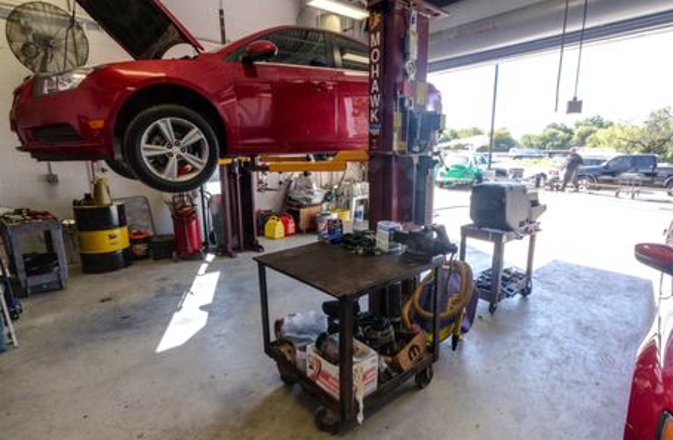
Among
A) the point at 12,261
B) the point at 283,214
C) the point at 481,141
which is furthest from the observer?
the point at 481,141

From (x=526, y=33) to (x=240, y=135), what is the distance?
4.16m

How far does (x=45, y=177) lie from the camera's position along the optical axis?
459 centimetres

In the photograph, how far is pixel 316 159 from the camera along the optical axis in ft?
10.3

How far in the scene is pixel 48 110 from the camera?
2.25 m

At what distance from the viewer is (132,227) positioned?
5.15 m

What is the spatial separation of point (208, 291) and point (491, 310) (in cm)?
275

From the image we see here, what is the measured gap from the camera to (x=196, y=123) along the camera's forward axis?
2324 mm

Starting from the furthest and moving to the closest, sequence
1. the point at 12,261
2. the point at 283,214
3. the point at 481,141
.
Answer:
the point at 481,141 → the point at 283,214 → the point at 12,261

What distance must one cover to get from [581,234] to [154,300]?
614 cm

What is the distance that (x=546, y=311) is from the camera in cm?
303

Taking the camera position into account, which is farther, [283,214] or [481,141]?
[481,141]

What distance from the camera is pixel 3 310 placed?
2675 mm

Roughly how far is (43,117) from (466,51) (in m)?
5.14

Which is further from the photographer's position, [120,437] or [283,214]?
[283,214]

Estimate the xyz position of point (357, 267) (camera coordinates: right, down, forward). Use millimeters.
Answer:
(116, 249, 1837)

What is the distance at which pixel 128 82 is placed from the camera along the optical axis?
2.18 meters

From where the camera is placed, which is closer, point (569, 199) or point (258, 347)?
point (258, 347)

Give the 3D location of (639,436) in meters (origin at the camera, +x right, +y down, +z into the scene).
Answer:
(0.84, 0.60, 0.94)

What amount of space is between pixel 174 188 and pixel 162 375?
120cm

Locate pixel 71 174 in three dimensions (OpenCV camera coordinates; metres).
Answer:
(-3.46, -0.60, 4.75)

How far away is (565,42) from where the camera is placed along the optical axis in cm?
458

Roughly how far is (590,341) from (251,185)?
4.40 m
